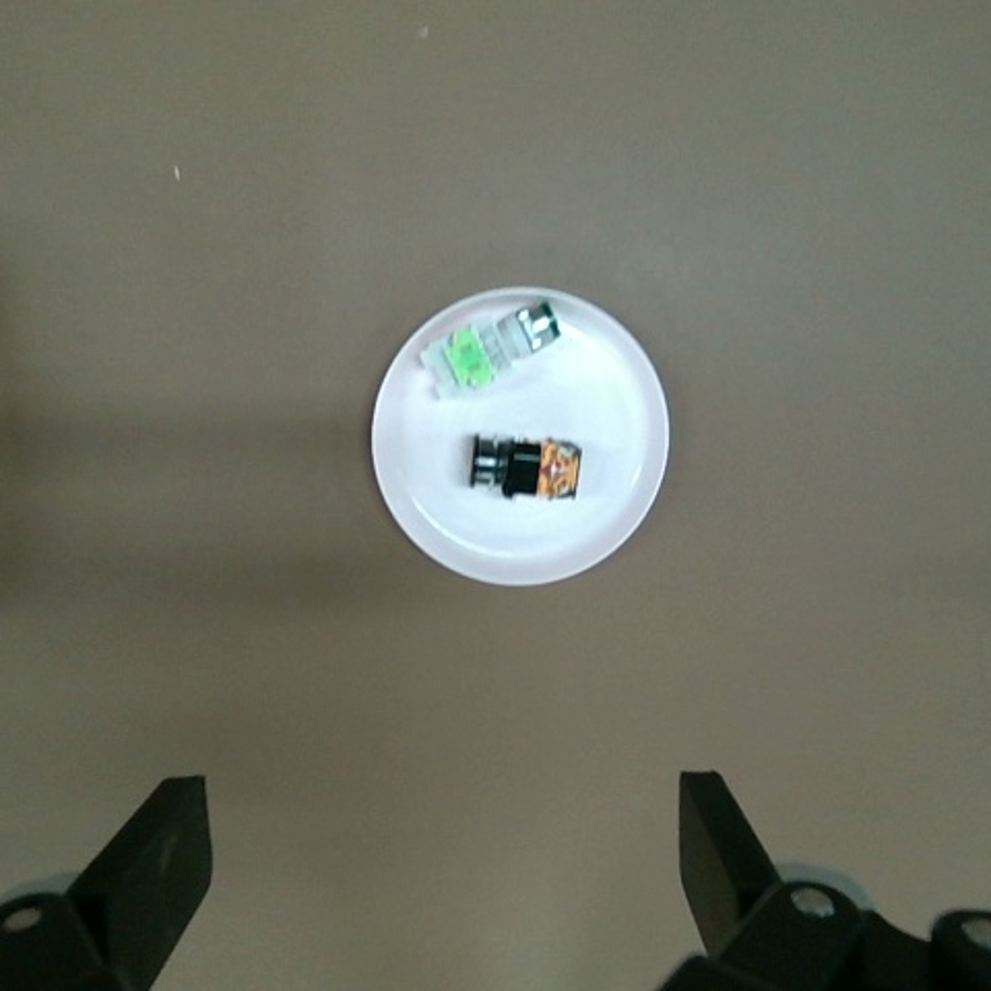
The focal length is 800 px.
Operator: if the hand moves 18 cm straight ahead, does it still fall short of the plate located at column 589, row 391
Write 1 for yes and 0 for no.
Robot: 1
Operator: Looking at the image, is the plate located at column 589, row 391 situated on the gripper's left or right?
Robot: Right, no doubt.
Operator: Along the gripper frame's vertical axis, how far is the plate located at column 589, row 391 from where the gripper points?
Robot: Shift 8.7 cm up.
